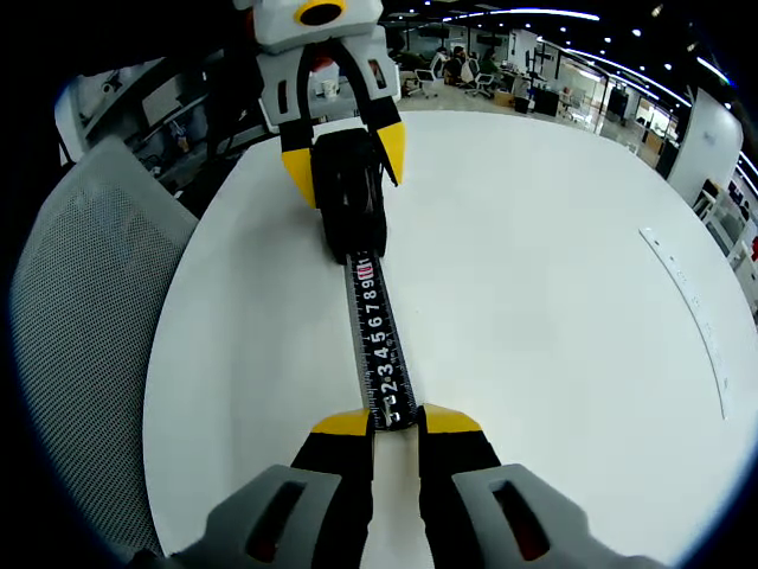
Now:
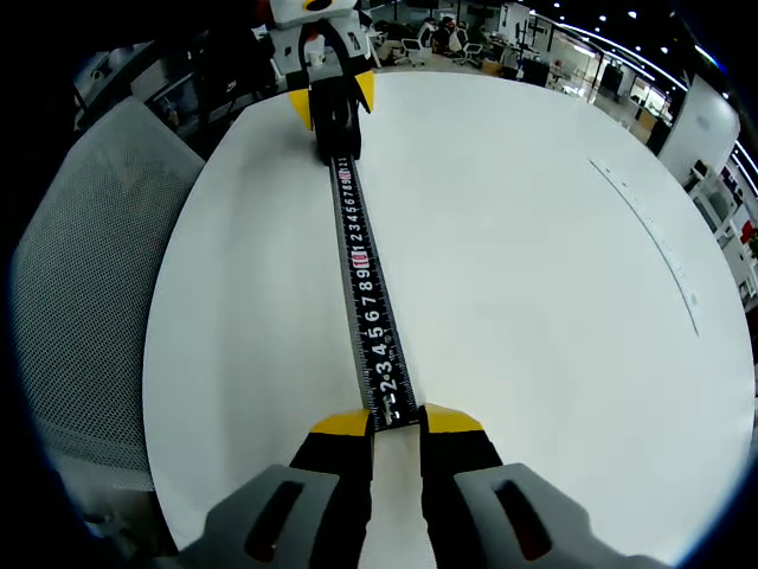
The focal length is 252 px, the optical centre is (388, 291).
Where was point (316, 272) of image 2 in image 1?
hidden
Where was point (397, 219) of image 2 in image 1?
[439, 373]
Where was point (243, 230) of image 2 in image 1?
[234, 356]
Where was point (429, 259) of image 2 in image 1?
hidden
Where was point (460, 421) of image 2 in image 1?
on the gripper
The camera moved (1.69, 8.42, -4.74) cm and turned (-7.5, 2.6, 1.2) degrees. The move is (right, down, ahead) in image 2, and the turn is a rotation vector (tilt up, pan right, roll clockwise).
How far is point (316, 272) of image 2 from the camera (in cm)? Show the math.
Match in image 1: hidden, so can't triangulate
Depth by eye ≈ 17.1 cm
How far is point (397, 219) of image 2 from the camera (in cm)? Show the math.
Match in image 1: (439, 373)
Lens distortion: small
Without the rotation = (439, 373) rotated by (7.5, -2.6, -1.2) degrees = (427, 336)
Shift in y = 336 - 219 = 117 px
Pixels from centre = 336 - 291 = 45 px
Depth = (focal length · move down - pixels from centre · move ahead) / shift = (252 · 8.42 - 45 · (-4.74)) / 117 = (2121.84 - (-213.3)) / 117 = 2335.14 / 117 = 20.0 cm
